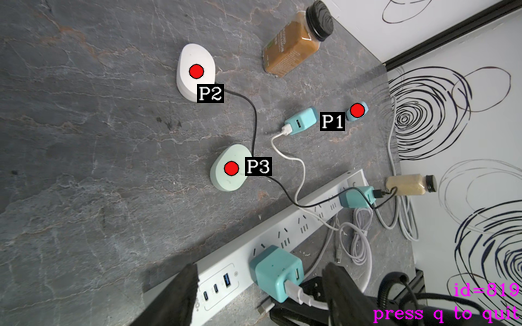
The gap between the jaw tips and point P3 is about 133 millimetres.
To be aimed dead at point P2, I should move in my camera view up.
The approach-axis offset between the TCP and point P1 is 376 millimetres.
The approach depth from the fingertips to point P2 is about 166 millimetres.
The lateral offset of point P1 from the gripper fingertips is 233 millimetres to the right.
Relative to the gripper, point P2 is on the left.
